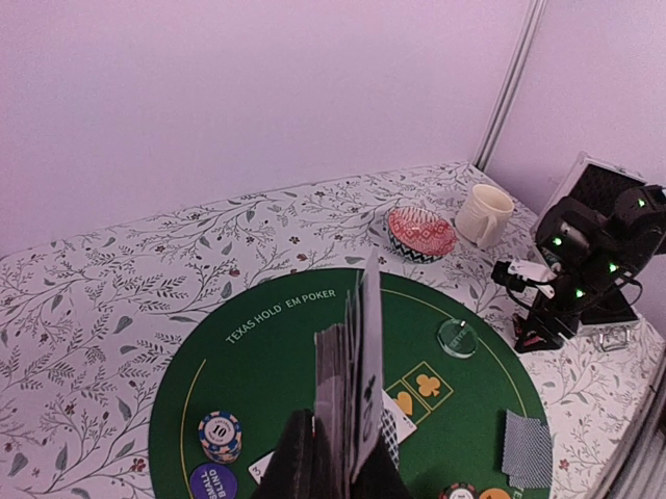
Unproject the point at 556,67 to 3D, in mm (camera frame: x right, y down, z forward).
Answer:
(550, -435, 668)

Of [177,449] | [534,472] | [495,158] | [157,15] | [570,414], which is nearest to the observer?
[177,449]

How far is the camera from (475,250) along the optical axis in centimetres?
62.3

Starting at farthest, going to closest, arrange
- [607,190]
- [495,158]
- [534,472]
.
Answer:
1. [495,158]
2. [607,190]
3. [534,472]

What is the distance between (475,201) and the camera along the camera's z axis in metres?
0.607

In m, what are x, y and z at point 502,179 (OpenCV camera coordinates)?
(0.483, -0.186, 0.906)

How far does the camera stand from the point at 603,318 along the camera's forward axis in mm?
500

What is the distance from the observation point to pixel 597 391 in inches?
16.38

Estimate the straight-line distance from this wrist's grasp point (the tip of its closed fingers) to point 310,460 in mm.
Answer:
22

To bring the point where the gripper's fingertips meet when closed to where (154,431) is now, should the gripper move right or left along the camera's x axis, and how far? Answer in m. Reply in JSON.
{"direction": "left", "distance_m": 0.183}

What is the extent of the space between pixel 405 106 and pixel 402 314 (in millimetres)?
438

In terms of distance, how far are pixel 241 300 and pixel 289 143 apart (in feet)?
0.982

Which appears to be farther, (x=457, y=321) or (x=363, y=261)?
(x=363, y=261)

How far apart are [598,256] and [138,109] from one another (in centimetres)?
62.9

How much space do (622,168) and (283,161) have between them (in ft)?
2.093

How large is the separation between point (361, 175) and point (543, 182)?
48.4 centimetres

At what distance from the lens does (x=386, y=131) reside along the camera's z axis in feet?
2.323

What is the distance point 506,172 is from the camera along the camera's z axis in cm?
88.9

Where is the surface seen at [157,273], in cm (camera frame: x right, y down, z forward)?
(-24.4, 4.0, 46.3)

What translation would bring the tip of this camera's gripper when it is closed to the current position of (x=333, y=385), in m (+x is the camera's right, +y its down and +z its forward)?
(0.001, -0.009, 0.009)

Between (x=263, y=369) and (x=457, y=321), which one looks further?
(x=457, y=321)

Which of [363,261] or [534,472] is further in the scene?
[363,261]

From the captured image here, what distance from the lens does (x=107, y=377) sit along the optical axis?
334 millimetres

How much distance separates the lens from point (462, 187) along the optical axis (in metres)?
0.799

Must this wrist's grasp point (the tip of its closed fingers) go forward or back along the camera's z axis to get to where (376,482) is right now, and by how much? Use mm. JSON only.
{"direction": "back", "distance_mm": 35}

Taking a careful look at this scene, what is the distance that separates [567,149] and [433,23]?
44.7 centimetres

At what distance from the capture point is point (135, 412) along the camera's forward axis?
315 mm
